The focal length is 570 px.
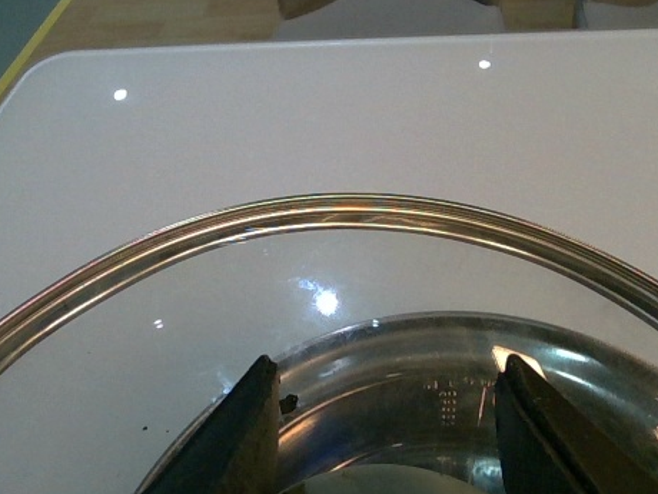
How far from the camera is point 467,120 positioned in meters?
0.495

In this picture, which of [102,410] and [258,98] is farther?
[258,98]

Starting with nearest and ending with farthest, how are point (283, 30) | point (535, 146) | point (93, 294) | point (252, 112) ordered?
point (93, 294), point (535, 146), point (252, 112), point (283, 30)

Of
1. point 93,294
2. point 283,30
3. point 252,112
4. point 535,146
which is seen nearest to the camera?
point 93,294

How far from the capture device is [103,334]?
0.545ft

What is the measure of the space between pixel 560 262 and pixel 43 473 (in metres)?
0.164

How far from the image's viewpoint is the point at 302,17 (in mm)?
1205

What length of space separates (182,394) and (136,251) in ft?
0.154

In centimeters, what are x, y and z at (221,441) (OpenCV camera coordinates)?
(-1.4, 2.6, 7.5)

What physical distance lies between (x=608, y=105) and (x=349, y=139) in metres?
0.222

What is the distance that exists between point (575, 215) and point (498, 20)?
0.798 metres

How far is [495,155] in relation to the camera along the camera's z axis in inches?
18.35

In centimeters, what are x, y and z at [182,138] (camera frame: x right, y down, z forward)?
(-13.9, -10.3, 54.4)

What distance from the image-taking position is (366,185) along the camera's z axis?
1.533 feet

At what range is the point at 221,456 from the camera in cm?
7.3

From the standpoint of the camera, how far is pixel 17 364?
157 millimetres

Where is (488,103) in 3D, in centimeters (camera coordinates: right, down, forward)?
(14.1, -12.7, 50.5)

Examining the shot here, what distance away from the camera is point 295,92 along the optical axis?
1.836ft

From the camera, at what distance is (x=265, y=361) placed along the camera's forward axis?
0.313ft

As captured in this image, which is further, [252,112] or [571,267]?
[252,112]

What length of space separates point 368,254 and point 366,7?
1.126 m

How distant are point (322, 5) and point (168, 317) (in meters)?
1.193

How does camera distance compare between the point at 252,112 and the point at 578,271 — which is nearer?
the point at 578,271
